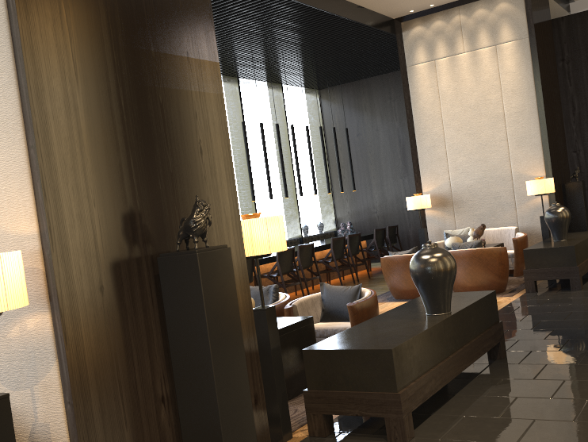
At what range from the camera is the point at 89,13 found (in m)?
3.04

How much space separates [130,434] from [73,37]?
1696 millimetres

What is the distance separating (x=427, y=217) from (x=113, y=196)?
881 centimetres

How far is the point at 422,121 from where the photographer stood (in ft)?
37.0

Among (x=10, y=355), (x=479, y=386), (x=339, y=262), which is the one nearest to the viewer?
(x=10, y=355)

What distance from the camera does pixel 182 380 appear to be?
3.13 m

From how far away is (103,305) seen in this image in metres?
2.93

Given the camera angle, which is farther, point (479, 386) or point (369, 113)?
point (369, 113)

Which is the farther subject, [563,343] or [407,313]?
[563,343]

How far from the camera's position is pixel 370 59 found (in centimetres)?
1311

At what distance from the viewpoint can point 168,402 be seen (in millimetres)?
3184

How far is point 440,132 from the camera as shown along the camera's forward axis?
1113 centimetres

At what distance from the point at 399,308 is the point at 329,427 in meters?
1.33

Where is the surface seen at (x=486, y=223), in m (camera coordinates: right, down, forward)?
(2.96, 0.04, 10.85)

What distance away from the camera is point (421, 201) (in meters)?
10.9

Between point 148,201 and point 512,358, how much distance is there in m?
3.34

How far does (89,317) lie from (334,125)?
13001 millimetres

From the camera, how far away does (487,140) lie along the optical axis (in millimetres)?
10740

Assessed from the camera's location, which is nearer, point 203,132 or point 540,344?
point 203,132

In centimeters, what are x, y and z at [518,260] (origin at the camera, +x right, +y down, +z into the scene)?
(315, 56, 987)

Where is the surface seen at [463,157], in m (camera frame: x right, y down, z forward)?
(2.63, -0.98, 10.97)

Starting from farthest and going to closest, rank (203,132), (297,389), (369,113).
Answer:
1. (369,113)
2. (297,389)
3. (203,132)

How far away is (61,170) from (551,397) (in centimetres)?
314
